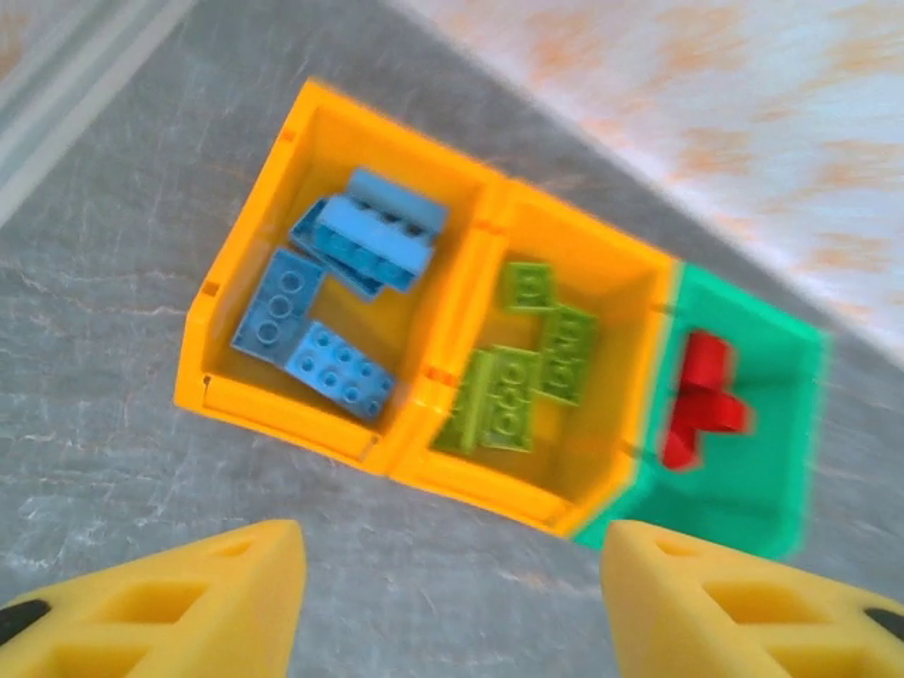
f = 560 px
Follow the gripper's pointing line: does it get within 2 inches of the light blue lego at pixel 325,360? Return a boolean.
false
What side-to-side motion aligns the claw with the lime green brick at pixel 569,328?
right: 3.1 inches
How far would my fingertips travel in a straight line to get to the blue brick at pixel 271,328?
9.7 inches
What distance along the pointing axis separates the jaws from the lime green brick at pixel 569,328?
10.8 inches
